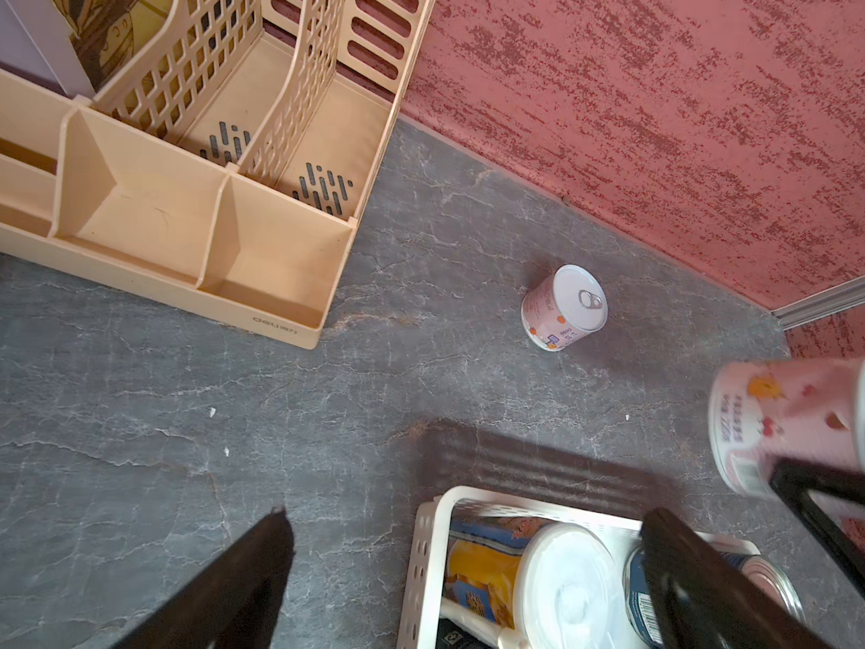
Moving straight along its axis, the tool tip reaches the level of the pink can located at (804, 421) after 72 millimetres.
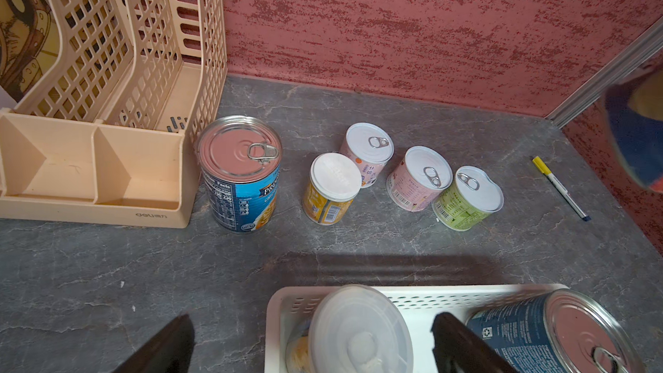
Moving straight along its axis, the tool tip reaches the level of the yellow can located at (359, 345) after 31 millimetres.
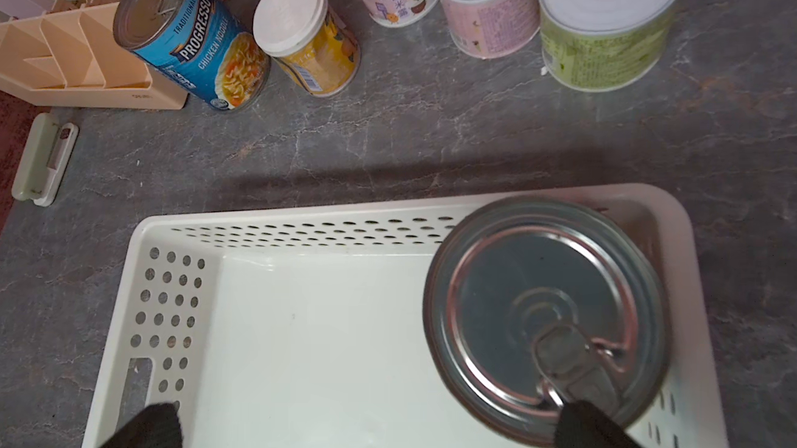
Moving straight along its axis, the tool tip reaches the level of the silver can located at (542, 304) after 61 millimetres.
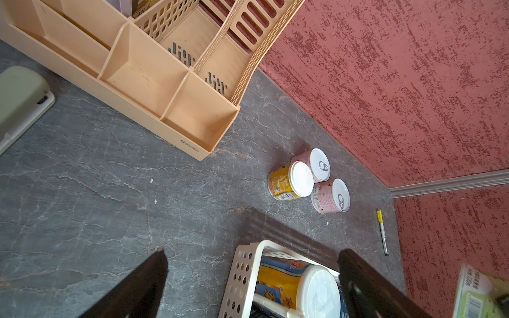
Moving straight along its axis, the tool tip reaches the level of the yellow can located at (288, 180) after 224 millimetres.
